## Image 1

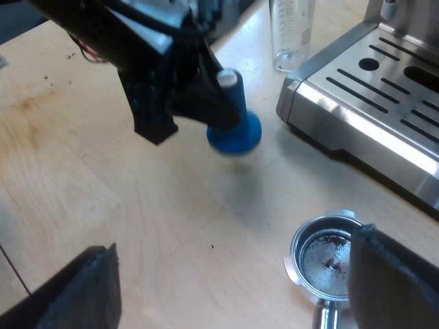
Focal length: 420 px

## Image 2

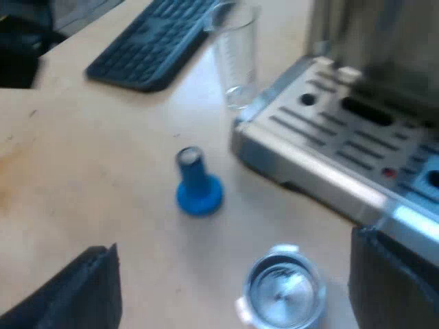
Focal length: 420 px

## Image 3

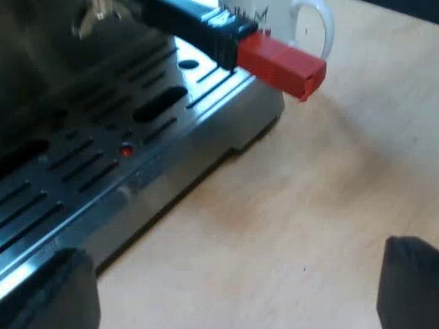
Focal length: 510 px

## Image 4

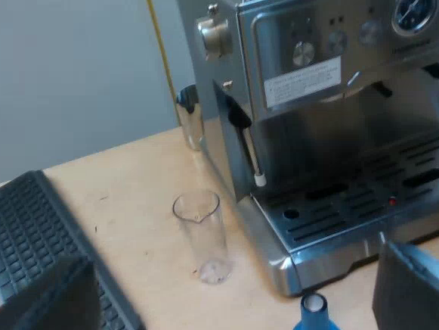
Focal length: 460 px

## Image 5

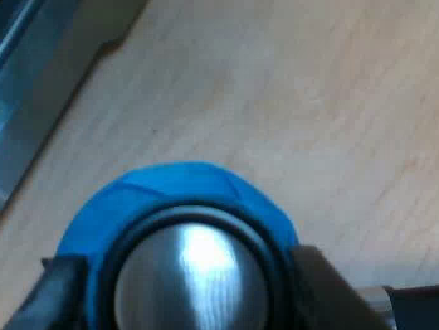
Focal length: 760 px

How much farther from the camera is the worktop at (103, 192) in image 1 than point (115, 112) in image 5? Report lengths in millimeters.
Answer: 77 mm.
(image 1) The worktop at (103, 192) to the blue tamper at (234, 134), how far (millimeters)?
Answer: Roughly 145 mm.
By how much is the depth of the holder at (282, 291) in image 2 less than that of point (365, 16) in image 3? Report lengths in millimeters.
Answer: 295 mm.
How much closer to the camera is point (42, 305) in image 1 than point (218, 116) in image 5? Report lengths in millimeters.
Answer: 253 mm.
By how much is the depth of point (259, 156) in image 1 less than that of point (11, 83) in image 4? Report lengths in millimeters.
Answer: 739 mm.
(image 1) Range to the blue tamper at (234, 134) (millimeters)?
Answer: Roughly 360 mm.
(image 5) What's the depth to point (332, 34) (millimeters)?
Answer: Roughly 336 mm.
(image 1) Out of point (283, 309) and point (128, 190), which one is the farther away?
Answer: Point (128, 190).
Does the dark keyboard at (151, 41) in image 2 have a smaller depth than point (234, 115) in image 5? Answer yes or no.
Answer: No.
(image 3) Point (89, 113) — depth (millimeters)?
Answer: Roughly 393 mm.
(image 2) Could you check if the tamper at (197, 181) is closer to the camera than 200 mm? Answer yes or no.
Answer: No.
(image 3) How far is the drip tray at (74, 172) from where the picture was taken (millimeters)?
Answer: Roughly 348 mm.
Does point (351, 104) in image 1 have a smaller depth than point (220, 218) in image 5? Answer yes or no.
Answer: No.
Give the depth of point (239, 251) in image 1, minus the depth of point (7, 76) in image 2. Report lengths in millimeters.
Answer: 139 mm.
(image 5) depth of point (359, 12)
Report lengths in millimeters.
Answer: Roughly 339 mm.
